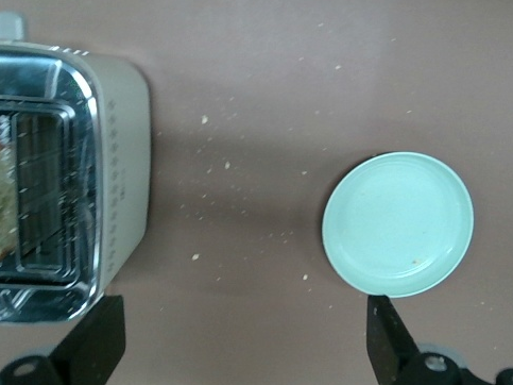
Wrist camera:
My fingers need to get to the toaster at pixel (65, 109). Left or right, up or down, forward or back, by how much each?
161 mm left, 79 mm up, 180 mm forward.

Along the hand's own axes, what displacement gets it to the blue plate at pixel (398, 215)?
178 mm right, 61 mm down, 383 mm forward.

